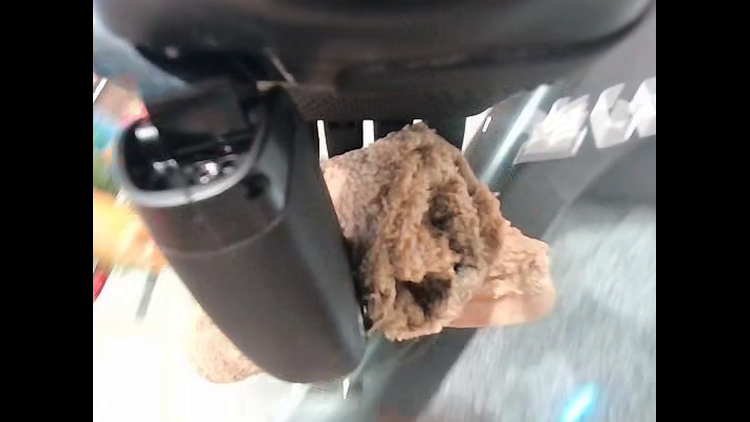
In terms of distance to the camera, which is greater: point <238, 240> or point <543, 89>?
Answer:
Point <543, 89> is farther.
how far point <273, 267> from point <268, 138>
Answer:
approx 1.0 inches
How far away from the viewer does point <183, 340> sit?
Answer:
Close to 4.5 inches.
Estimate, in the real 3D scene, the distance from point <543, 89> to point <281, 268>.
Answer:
Approximately 7.0 inches.
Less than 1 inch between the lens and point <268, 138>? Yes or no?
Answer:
No
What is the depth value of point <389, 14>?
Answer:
Point <389, 14> sits about 1.8 inches away.
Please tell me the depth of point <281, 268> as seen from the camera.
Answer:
Depth: 2.6 inches.
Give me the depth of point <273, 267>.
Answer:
About 2.6 inches from the camera.
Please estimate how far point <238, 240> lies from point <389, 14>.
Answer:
Close to 1.8 inches.
